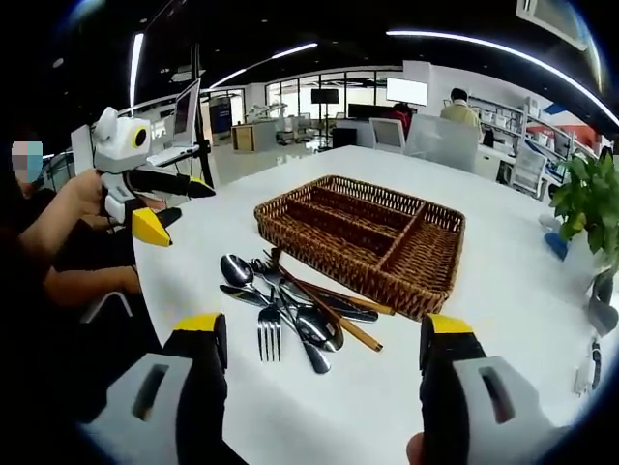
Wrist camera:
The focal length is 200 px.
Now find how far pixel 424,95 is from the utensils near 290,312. approx. 3.125 meters
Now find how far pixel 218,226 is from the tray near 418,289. approx. 0.408 meters
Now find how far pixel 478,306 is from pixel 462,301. approx. 0.029 meters
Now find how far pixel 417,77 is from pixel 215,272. approx. 5.159 meters
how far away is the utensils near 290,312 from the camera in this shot approx. 0.237 meters
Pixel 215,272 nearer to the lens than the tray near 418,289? no
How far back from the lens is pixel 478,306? approx. 0.214 meters
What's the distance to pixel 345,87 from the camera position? approx. 4.336 meters
